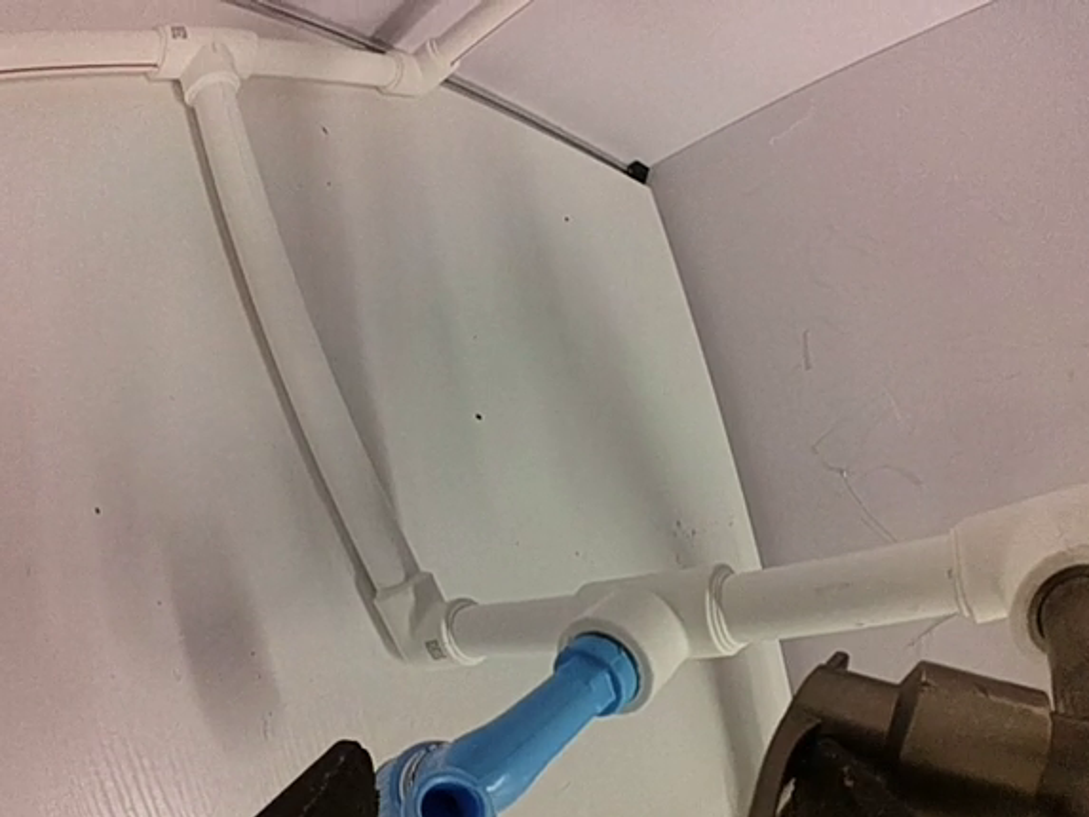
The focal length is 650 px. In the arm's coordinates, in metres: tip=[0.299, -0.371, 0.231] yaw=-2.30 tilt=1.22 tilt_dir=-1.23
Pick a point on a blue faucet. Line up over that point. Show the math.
Blue faucet: pixel (445, 789)
Spot straight below the gripper: (168, 733)
Gap right in the image ≈ 0.012 m
Gap up in the image ≈ -0.004 m
Image right, in the arm's axes = (cos(yaw), sin(yaw)) = (cos(-2.30), sin(-2.30)) = (-0.666, -0.746)
Image up, in the arm's axes = (-sin(yaw), cos(yaw)) = (0.746, -0.666)
Move = gap right · image right + gap up · image up = 0.012 · (-0.666, -0.746) + (-0.004) · (0.746, -0.666) = (-0.011, -0.006) m
Target = tip + move = (0.299, -0.371) + (-0.011, -0.006) = (0.288, -0.377) m
Length of the move = √((-0.011)² + (-0.006)²) = 0.013 m
Lined up before moving (within 0.02 m)? 0.013 < 0.02, so yes
